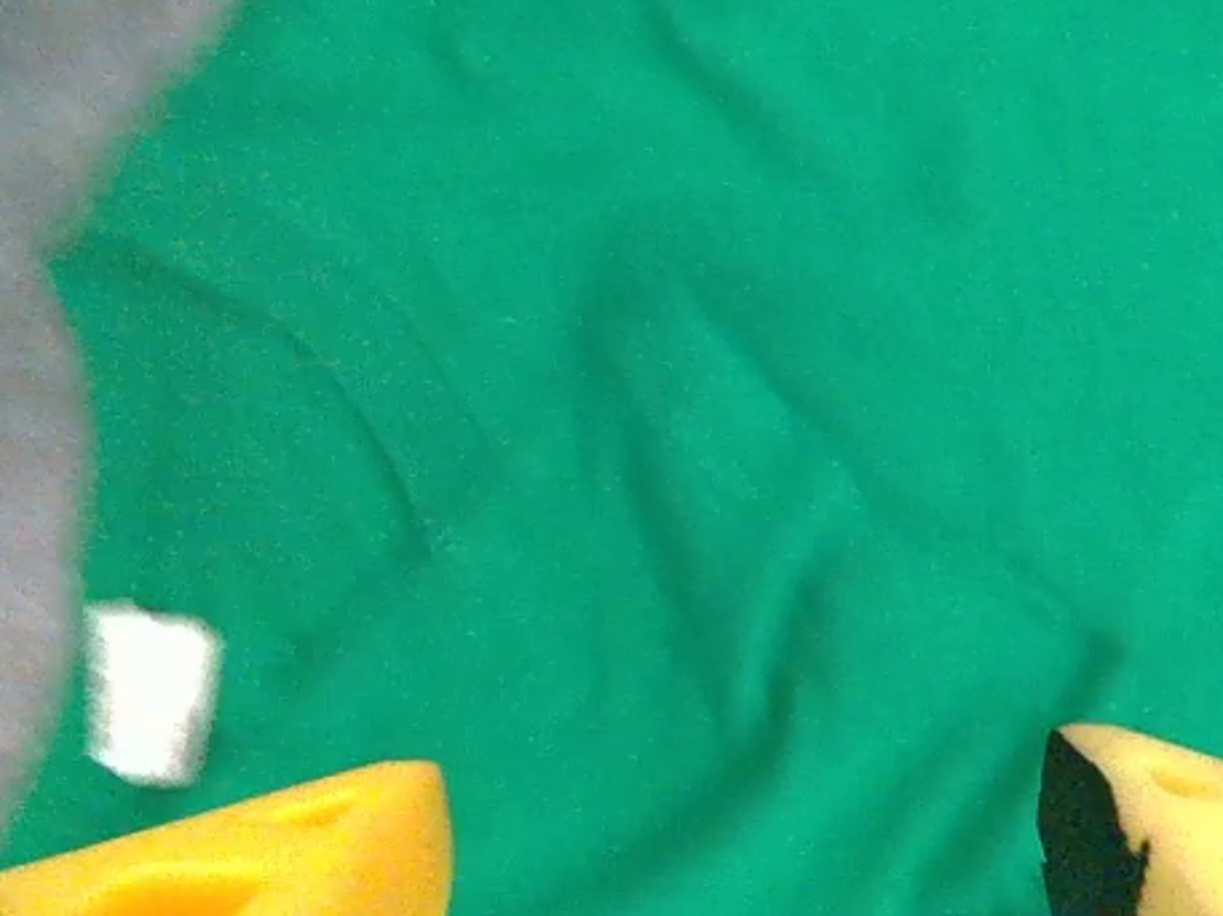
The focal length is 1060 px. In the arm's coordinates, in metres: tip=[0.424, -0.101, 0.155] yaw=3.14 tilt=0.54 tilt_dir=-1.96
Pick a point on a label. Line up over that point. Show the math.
Label: at (151, 692)
Spot straight below the gripper: (611, 582)
Gap right in the image ≈ -0.095 m
Gap up in the image ≈ -0.020 m
Image right, in the arm's axes = (cos(yaw), sin(yaw)) = (cos(3.14), sin(3.14)) = (-1.000, 0.002)
Image up, in the arm's axes = (-sin(yaw), cos(yaw)) = (-0.002, -1.000)
Move = gap right · image right + gap up · image up = -0.095 · (-1.000, 0.002) + (-0.020) · (-0.002, -1.000) = (0.095, 0.020) m
New position = tip + move = (0.424, -0.101) + (0.095, 0.020) = (0.519, -0.081) m
Distance to move = √(0.095² + 0.020²) = 0.097 m
Lined up before the move (within 0.02 m)? 0.097 ≥ 0.02, so no
